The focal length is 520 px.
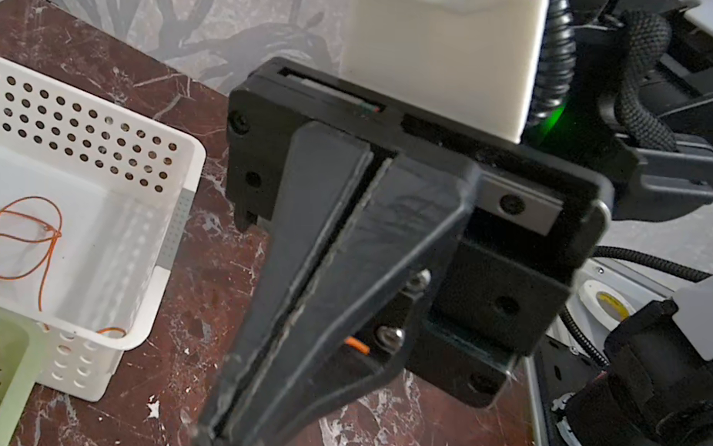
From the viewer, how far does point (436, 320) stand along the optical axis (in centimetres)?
16.5

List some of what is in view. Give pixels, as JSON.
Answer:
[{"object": "orange cables", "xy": [11, 241]}]

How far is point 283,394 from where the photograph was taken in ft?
0.348

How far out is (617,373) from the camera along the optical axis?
0.491 meters

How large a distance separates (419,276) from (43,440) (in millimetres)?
289

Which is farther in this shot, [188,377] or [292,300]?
[188,377]

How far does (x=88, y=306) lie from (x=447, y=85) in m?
0.335

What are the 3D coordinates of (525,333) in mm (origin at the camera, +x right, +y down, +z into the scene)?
(43, 27, 160)

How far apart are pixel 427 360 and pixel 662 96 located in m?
0.142

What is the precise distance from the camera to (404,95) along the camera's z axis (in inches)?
5.79

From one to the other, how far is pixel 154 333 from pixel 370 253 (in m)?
0.319

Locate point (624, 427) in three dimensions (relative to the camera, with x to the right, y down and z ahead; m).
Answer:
(0.201, 0.150, 0.496)

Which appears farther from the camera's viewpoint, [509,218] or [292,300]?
[509,218]

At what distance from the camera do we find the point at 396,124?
14.3 cm

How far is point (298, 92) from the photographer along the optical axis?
0.487ft

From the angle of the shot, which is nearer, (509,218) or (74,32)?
(509,218)

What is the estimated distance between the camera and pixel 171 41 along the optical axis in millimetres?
702

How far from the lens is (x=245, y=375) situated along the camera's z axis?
0.107 meters
